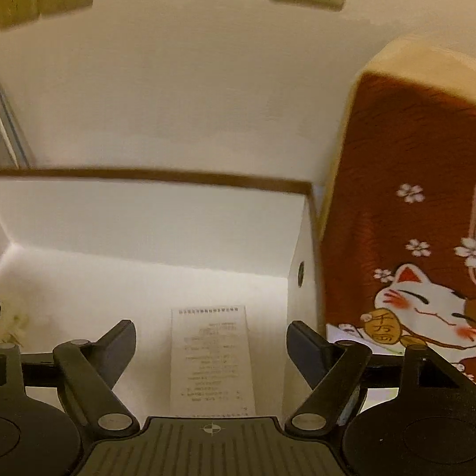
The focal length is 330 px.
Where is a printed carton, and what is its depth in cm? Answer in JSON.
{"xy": [210, 359], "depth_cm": 23.1}
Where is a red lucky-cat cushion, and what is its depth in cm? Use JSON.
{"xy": [447, 224], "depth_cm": 17.0}
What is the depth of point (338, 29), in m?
0.29
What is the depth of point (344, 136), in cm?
17.7
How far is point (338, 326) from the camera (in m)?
0.28
